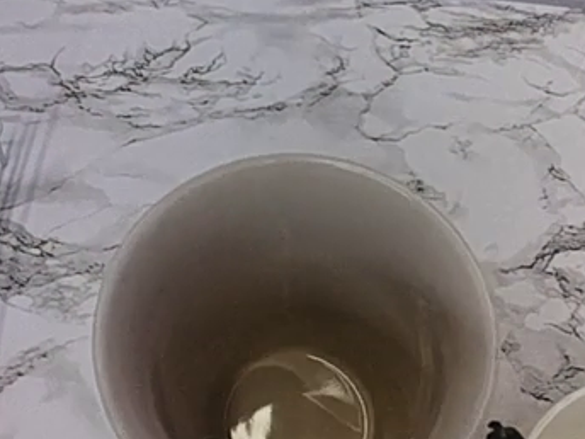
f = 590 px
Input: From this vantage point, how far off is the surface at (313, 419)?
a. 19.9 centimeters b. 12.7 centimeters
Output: a. 19.9 centimeters
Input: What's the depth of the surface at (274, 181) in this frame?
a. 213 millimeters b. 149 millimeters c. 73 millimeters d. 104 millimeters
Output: b. 149 millimeters
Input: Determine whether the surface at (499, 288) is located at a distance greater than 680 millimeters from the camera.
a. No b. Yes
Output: a. No
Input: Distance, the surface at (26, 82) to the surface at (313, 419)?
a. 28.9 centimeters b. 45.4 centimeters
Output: a. 28.9 centimeters
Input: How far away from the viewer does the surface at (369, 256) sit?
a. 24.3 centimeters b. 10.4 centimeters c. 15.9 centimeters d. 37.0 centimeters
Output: c. 15.9 centimeters
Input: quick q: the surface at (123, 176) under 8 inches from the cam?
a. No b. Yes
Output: a. No
